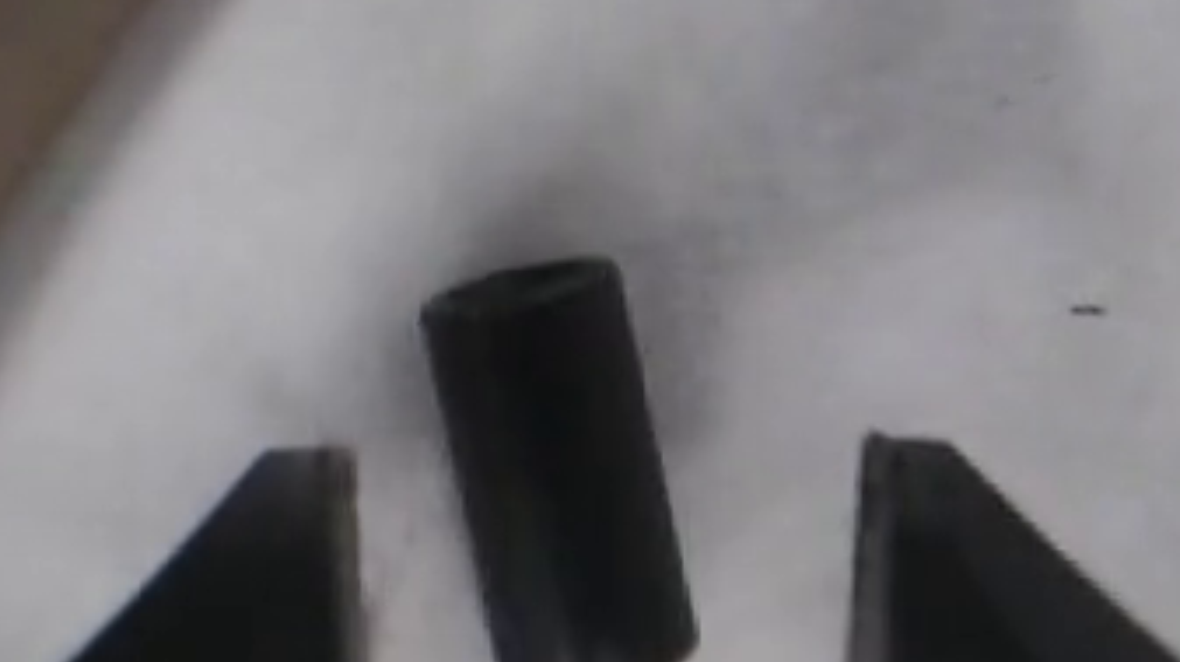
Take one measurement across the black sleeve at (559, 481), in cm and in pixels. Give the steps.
Real size ~ 1.7 cm
Edge pixels: (464, 502), (660, 461)
Size in pixels = sqrt((660 - 464)**2 + (502 - 461)**2) = 200 px
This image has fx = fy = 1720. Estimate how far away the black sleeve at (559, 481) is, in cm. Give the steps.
Depth = focal length * real size / size in pixels = 1720 * 1.7 / 200 = 14.6 cm
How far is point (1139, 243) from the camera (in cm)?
16.4
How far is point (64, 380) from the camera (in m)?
0.152
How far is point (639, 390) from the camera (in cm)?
14.8
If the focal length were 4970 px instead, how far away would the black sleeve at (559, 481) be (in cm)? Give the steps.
Depth = focal length * real size / size in pixels = 4970 * 1.7 / 200 = 42.2 cm
